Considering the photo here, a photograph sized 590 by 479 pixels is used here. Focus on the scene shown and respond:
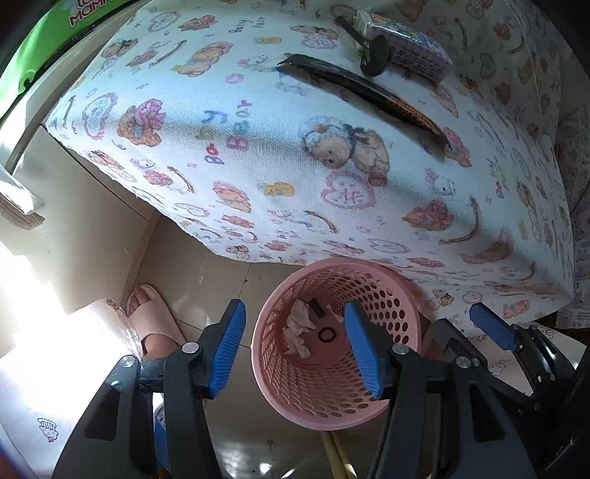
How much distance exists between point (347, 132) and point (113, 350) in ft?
0.999

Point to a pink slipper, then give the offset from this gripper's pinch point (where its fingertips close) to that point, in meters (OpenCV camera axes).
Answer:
(151,317), offset (-0.286, 0.110, 0.246)

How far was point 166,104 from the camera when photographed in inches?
3.13

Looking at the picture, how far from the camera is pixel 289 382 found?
335 mm

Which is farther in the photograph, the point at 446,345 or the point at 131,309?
the point at 131,309

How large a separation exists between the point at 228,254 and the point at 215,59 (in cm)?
31.5

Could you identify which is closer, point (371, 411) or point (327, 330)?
point (371, 411)

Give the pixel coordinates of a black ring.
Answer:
(326,334)

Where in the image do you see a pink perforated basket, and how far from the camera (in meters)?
[402, 317], 0.311 meters

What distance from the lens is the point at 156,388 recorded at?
0.186ft

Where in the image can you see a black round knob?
[376,55]

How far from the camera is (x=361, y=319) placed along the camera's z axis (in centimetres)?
9.7

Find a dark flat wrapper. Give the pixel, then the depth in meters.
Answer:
(361,92), 0.090 meters

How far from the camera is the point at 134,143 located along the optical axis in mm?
88

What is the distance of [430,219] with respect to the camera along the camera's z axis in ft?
0.301

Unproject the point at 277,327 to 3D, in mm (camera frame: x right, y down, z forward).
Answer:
(-34, 172, 455)

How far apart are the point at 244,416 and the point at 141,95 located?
58.3 cm

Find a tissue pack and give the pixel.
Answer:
[406,41]

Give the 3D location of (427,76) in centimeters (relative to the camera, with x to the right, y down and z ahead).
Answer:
(10.3, -13.0, 11.4)

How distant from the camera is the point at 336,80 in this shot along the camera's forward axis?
0.296ft

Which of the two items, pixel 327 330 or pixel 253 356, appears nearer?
pixel 253 356

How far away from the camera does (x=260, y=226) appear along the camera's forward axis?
199 millimetres

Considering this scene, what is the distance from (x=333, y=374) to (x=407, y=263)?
32.6 centimetres
